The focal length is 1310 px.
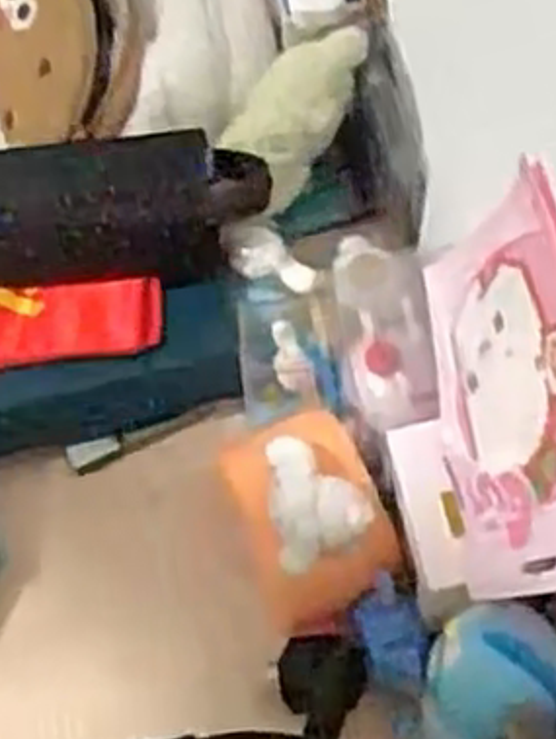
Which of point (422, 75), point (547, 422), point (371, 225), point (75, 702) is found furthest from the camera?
point (422, 75)

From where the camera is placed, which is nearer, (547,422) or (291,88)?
(547,422)

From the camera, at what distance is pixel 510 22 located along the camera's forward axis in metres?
0.875

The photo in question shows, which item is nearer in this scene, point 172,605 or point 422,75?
point 172,605

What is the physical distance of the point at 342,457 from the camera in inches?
25.54

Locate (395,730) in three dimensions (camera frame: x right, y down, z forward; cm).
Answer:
(5.1, 15.7, 60.3)

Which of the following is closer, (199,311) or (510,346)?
(510,346)

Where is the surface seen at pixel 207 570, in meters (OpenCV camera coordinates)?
(-0.035, 0.099, 0.672)

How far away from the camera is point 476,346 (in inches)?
23.24

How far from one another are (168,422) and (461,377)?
0.609ft

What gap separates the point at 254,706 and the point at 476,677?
0.375ft

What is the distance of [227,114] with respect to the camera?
2.393 ft

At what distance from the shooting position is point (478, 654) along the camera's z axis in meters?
0.579

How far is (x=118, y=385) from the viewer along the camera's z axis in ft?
2.308

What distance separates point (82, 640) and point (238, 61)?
1.073ft

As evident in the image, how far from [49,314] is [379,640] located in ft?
0.803

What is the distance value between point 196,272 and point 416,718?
0.838 ft

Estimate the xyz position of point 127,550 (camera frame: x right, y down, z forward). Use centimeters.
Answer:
(-7.7, 9.2, 68.9)

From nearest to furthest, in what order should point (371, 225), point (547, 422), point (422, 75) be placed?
point (547, 422)
point (371, 225)
point (422, 75)

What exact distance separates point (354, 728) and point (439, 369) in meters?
0.164

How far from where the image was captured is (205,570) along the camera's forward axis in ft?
2.208

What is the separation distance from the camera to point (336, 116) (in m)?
0.714

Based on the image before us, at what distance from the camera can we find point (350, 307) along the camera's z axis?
0.693 meters
